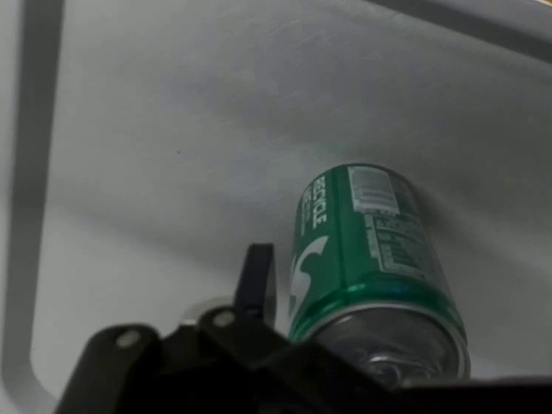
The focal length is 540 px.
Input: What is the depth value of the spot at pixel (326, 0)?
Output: ~21.2 cm.
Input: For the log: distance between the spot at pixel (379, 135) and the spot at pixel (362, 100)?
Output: ~1.8 cm.
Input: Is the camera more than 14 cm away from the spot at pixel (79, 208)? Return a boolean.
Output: True
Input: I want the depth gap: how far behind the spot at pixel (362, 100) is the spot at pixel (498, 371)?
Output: ~6.3 cm.
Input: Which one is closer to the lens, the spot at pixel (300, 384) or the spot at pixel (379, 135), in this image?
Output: The spot at pixel (300, 384).
